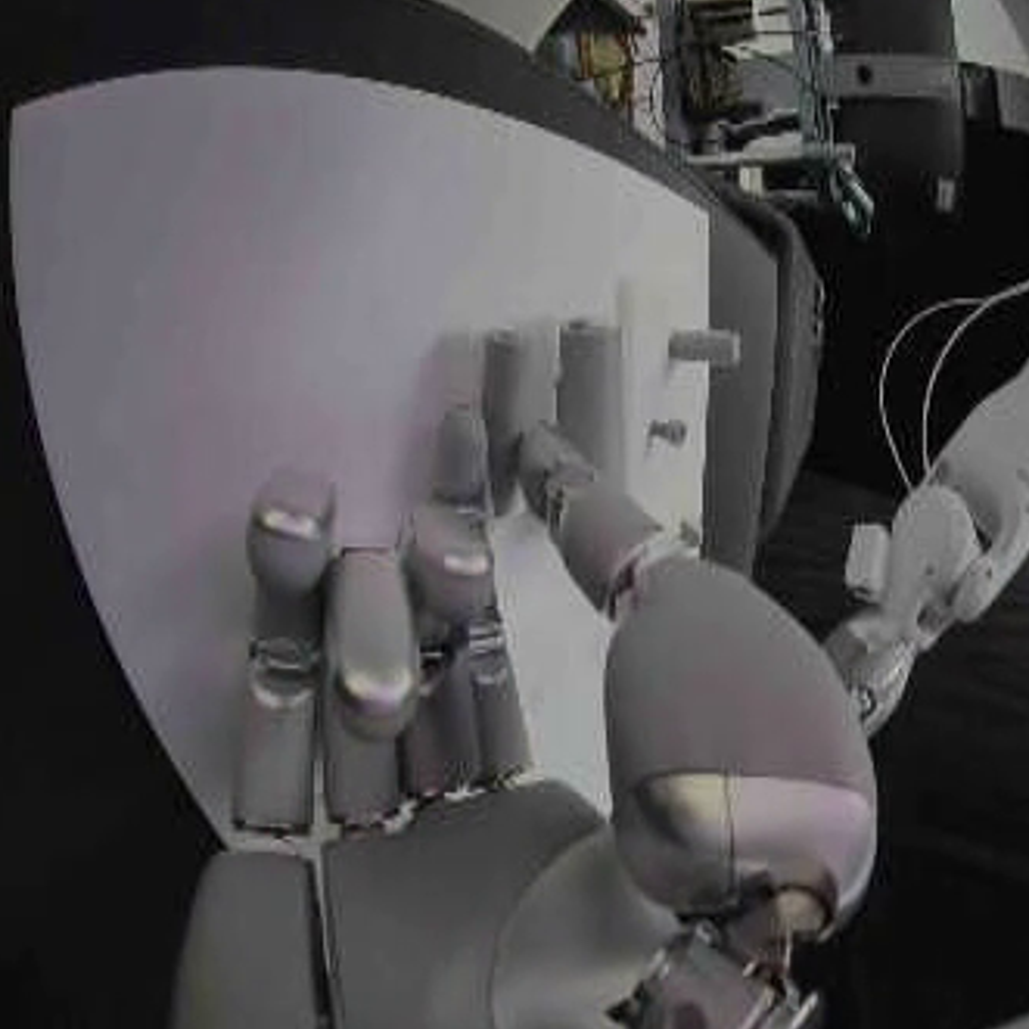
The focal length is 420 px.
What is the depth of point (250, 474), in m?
0.088
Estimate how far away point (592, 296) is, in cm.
18.0
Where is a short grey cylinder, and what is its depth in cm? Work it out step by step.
Position in the image: (589, 402)
Endpoints: (558, 401), (623, 401)
Apparent size = 623 - 558 = 65 px
Physical size ≈ 2.5 cm
Depth = focal length * physical size / apparent size = 420 * 2.5 / 65 = 16.2 cm
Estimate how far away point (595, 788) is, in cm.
29.3
